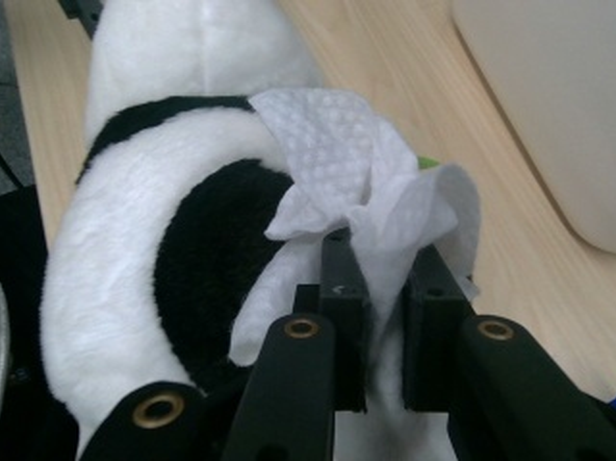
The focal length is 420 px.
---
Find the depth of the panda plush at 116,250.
5.4 inches
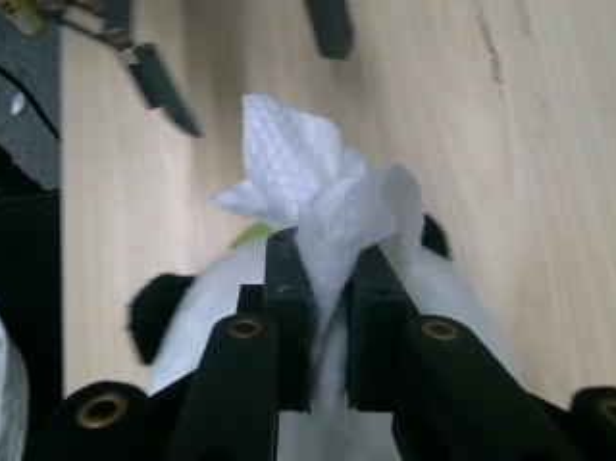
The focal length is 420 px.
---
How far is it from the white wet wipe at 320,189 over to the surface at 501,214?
6.5 inches
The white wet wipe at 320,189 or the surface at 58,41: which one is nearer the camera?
The white wet wipe at 320,189
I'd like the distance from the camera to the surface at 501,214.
9.4 inches
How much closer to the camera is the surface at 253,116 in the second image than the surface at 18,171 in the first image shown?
37.4 inches
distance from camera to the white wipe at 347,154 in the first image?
4.8 inches
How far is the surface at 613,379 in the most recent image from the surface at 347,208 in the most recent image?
8.2 inches
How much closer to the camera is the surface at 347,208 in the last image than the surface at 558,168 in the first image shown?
6.0 inches
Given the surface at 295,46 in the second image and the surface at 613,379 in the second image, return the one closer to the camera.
The surface at 613,379 in the second image
